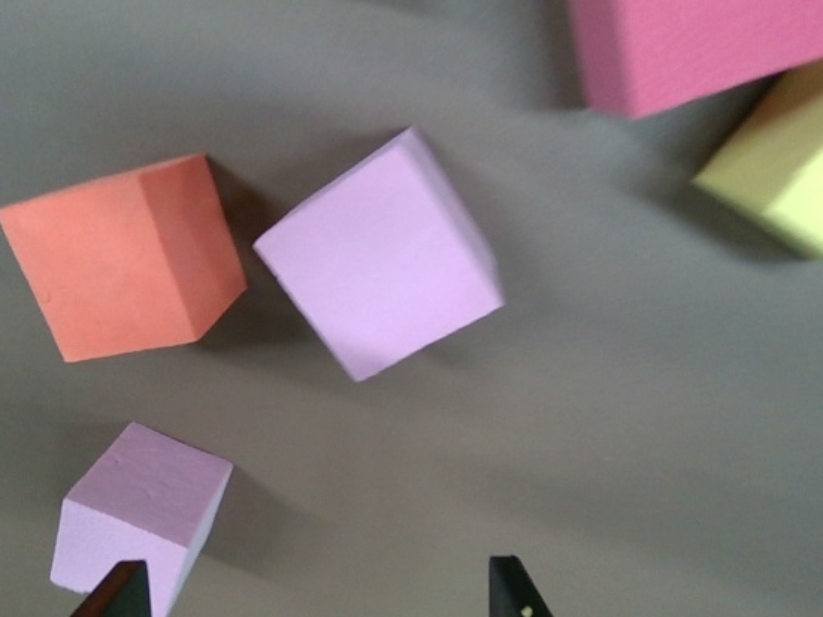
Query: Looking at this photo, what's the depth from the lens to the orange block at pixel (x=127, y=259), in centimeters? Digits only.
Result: 20
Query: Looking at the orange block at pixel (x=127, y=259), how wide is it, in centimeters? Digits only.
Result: 8
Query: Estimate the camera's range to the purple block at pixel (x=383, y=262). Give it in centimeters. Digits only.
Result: 19
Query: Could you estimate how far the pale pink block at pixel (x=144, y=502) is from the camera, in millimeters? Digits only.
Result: 270
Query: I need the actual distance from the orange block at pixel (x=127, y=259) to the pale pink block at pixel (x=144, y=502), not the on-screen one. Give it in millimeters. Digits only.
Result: 125
